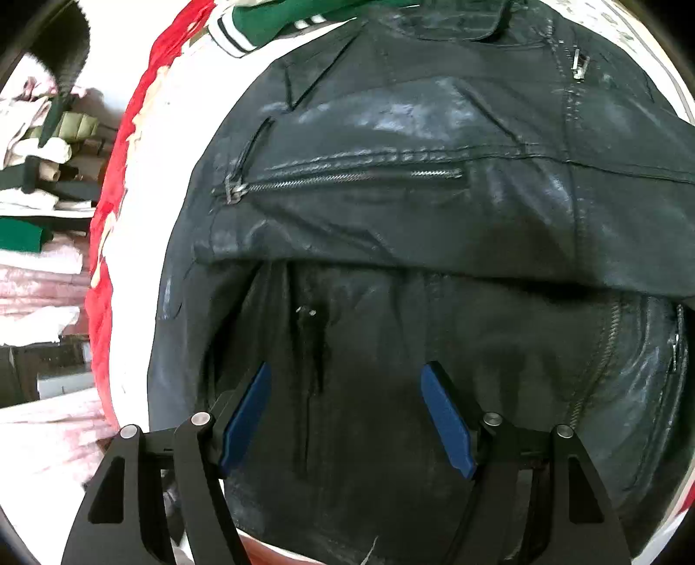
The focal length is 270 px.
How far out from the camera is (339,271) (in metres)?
0.127

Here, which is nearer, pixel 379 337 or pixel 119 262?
pixel 379 337

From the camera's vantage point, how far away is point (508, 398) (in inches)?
3.57

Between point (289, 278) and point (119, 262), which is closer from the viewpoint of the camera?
point (289, 278)

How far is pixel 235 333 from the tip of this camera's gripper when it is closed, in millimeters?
61

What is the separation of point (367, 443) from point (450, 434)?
0.046 m

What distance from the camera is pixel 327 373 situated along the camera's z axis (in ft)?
0.390

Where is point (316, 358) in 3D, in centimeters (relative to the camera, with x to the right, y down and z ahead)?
(-1.4, 3.0, 12.1)

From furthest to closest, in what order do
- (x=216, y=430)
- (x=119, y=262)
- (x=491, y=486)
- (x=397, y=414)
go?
1. (x=119, y=262)
2. (x=397, y=414)
3. (x=216, y=430)
4. (x=491, y=486)

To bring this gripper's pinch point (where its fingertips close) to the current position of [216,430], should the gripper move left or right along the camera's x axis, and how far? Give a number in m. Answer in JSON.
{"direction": "left", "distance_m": 0.040}

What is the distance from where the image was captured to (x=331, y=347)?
0.121 metres

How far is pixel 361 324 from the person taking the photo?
0.119m

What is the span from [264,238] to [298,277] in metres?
0.026

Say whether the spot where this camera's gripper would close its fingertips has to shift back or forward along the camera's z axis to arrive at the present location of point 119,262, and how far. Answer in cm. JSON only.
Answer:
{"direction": "forward", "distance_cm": 6.5}

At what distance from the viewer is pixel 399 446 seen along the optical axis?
0.335 feet

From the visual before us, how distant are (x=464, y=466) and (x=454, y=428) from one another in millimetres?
14

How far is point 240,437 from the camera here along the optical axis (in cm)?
7.1

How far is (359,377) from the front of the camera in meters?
0.114

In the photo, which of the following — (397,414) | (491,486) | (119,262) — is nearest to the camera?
(491,486)

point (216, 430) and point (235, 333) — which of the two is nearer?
point (216, 430)

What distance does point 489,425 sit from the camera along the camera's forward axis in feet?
0.216

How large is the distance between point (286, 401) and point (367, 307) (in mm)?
59

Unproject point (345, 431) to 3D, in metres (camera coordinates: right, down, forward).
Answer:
(0.000, 0.063, 0.110)

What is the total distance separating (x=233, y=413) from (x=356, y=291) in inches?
2.95

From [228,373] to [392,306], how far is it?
0.297 feet

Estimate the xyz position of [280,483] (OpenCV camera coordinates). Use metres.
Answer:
(-0.034, 0.101, 0.113)

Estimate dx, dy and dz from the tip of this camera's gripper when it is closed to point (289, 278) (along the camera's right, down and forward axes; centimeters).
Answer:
(-2.9, -4.4, 0.2)
